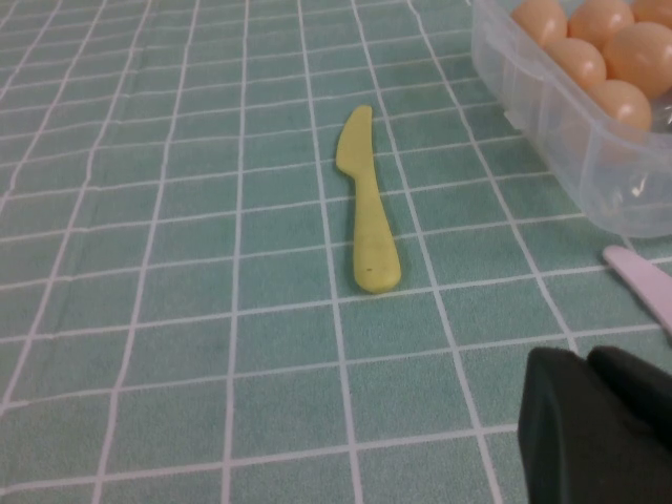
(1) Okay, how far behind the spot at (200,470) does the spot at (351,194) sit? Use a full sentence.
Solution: The depth offset of the spot at (351,194) relative to the spot at (200,470) is 4.5 in.
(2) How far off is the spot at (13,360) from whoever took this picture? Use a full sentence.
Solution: The spot at (13,360) has a depth from the camera of 11.2 in.
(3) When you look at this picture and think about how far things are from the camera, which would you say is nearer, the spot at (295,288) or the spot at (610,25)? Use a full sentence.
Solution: In the depth comparison of the spot at (295,288) and the spot at (610,25), the closer one is the spot at (295,288).
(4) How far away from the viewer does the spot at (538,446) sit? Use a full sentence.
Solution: Along the camera's viewing axis, the spot at (538,446) is 4.3 in out.
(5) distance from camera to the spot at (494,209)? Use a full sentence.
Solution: Looking through the camera, the spot at (494,209) is about 13.1 in away.
